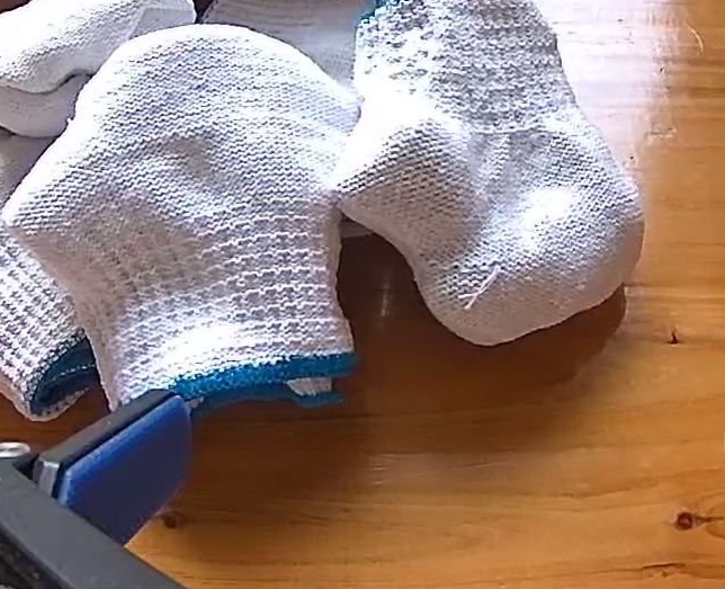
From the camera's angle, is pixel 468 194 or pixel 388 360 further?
pixel 388 360

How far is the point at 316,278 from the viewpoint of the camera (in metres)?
0.236

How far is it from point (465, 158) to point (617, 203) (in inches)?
2.10

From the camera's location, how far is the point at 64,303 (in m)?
0.260

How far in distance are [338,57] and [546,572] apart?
192 millimetres

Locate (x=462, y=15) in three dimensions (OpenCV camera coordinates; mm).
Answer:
(31, -89, 256)

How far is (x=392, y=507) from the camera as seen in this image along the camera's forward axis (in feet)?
0.809

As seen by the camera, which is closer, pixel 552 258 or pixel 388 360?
pixel 552 258

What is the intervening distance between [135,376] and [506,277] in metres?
0.108

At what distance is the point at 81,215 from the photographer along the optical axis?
0.756 feet

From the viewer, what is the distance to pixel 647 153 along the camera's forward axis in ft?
1.008

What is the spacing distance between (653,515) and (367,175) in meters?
0.131

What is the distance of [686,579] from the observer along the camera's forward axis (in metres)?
0.222

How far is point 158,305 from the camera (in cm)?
23.6

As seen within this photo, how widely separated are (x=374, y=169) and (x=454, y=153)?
0.076 feet

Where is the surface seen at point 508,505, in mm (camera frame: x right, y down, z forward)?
(42, 63, 242)

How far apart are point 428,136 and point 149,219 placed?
0.270ft

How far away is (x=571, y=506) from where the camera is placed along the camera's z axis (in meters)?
0.240

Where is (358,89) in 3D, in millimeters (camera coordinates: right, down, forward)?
(-2, -65, 262)

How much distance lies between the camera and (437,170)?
0.740ft

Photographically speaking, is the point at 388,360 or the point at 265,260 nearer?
the point at 265,260
